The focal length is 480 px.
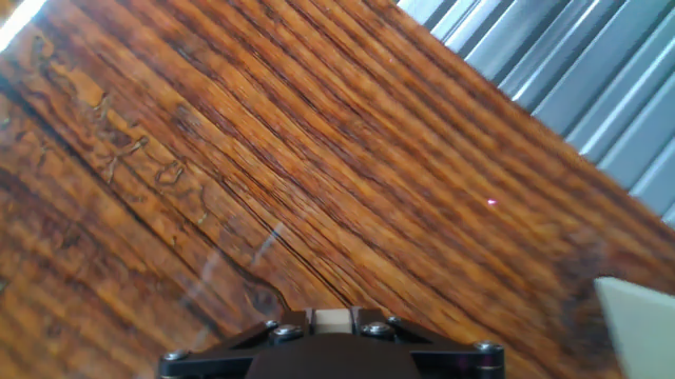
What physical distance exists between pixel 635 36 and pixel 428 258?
0.283 meters

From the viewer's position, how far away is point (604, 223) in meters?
0.438

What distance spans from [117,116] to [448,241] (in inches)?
12.48

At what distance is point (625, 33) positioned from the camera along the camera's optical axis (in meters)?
0.444

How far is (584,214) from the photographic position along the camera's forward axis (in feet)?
1.435

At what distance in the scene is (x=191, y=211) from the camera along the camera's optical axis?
426 mm

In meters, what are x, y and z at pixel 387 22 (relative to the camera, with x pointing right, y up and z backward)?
(0.043, 0.148, -0.435)

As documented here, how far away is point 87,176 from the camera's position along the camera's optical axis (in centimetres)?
42.3

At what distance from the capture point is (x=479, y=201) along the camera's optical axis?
434mm

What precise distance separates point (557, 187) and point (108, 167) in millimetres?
404

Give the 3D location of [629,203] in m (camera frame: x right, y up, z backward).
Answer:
(0.264, -0.017, -0.439)

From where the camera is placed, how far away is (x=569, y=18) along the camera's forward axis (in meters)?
0.443

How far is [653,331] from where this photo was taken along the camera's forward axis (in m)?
0.369

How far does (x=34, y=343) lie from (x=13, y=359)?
0.023 metres

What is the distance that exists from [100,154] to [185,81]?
9.8cm

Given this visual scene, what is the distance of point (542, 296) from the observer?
434mm

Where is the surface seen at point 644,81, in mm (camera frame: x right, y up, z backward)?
(282, 96, -444)

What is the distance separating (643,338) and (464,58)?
278mm
